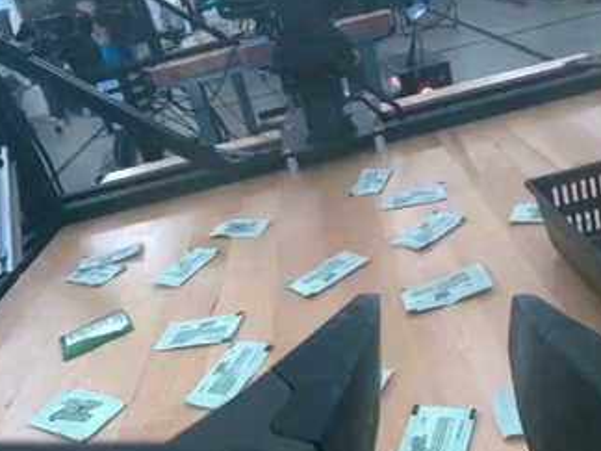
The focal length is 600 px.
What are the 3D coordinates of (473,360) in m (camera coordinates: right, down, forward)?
(0.101, 0.079, 0.340)

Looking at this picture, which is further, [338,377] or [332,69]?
[332,69]

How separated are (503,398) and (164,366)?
0.23 m

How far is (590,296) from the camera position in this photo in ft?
1.18

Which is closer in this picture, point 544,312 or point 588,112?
point 544,312

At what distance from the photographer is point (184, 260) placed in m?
0.58

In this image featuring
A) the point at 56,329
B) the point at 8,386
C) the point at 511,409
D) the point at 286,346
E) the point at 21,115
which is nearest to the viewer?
the point at 511,409

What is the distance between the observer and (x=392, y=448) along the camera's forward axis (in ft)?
0.99

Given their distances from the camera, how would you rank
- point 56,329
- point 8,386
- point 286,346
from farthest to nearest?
point 56,329
point 8,386
point 286,346

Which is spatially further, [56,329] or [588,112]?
[588,112]

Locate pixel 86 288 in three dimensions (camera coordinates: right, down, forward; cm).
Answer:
(-19.4, 5.8, 58.7)

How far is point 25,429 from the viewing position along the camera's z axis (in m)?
0.41

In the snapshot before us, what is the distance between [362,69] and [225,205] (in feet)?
0.76

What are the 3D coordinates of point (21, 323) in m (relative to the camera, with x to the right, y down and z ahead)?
(-0.238, 0.085, 0.556)

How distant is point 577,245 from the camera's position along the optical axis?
0.34m

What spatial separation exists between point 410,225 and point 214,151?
33.2cm

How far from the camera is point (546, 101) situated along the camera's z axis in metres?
0.71

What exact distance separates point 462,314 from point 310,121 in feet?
1.28

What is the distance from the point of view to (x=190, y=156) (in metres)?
0.76

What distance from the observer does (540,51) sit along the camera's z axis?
3011 mm

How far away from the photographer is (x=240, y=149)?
2.631 ft

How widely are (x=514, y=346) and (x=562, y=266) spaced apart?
13.10 inches

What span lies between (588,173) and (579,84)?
0.36m
